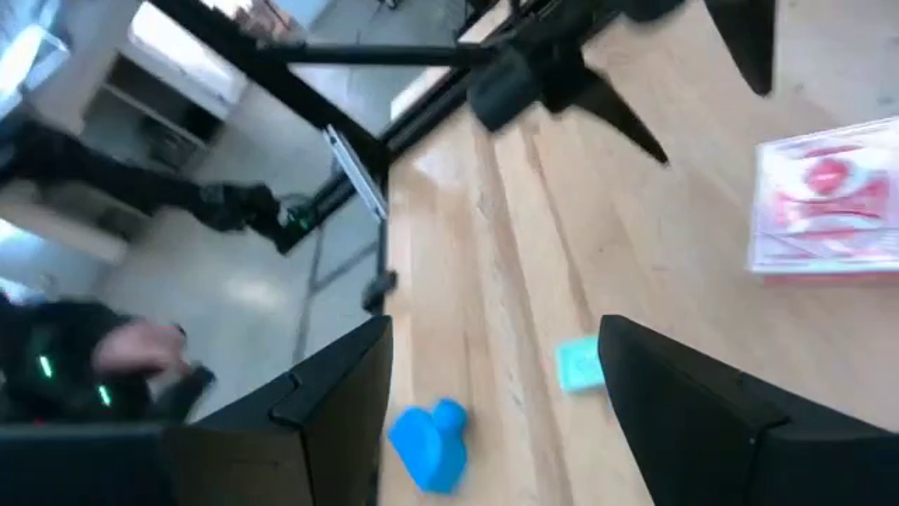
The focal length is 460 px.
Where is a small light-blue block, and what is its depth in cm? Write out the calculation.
Pixel: (579, 367)
Edges: (575, 340), (582, 389)
Size in the image = √((582 − 575)² + (389 − 340)²) = 49 px
True size ≈ 3.3 cm
Depth = focal length × true size ÷ size in the image = 460 × 3.3 ÷ 49 = 31.0 cm
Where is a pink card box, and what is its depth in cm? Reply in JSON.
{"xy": [825, 208], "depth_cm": 24.4}
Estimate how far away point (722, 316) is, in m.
0.271
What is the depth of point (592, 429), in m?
0.293
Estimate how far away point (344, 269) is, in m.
2.560
